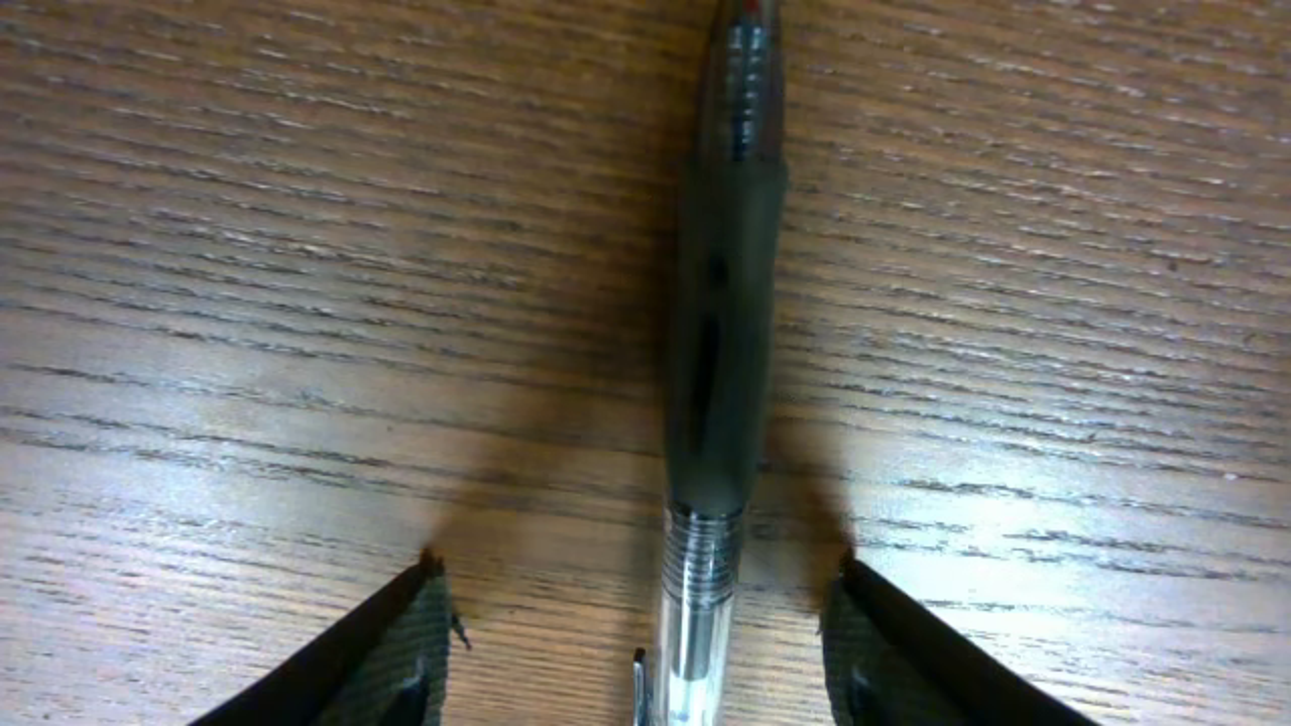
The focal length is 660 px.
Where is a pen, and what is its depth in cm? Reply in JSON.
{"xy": [733, 178], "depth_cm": 6.5}
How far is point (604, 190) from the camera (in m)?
0.072
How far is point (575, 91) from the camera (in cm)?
6.8
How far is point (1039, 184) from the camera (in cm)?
7.2
